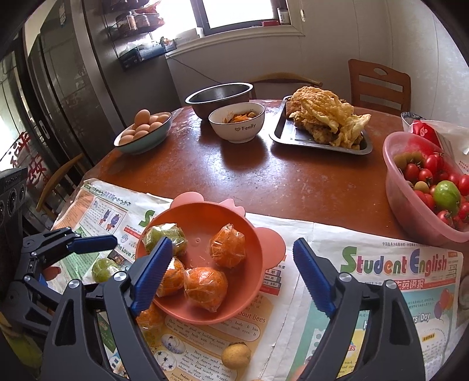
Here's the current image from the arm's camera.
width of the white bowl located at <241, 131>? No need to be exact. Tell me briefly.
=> About 4 inches across.
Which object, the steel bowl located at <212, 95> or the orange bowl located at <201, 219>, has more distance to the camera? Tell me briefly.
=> I think the steel bowl.
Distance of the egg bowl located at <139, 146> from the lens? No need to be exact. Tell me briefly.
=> It's 15 inches away.
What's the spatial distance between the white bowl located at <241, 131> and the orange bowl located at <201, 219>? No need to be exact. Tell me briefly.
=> Approximately 7 inches.
